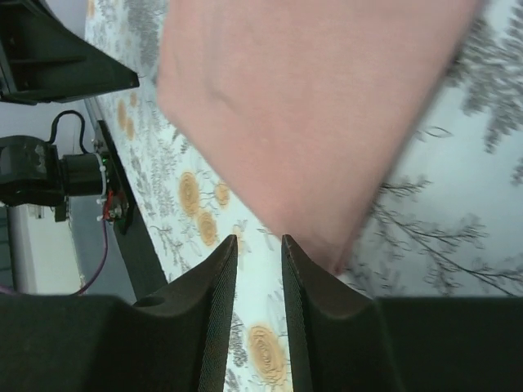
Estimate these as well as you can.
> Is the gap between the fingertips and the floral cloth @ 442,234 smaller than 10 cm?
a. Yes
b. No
a
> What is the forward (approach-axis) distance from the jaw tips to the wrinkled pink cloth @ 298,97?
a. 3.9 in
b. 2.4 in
b
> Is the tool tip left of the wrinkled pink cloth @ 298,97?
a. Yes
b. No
a
